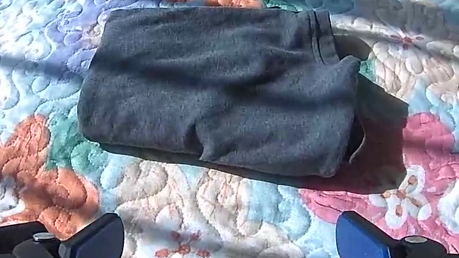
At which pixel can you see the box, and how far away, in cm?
The camera can't see the box from here.
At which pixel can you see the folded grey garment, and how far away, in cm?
(222, 90), 34.5 cm
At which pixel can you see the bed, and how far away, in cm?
(23, 52), 41.1 cm
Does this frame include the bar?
No.
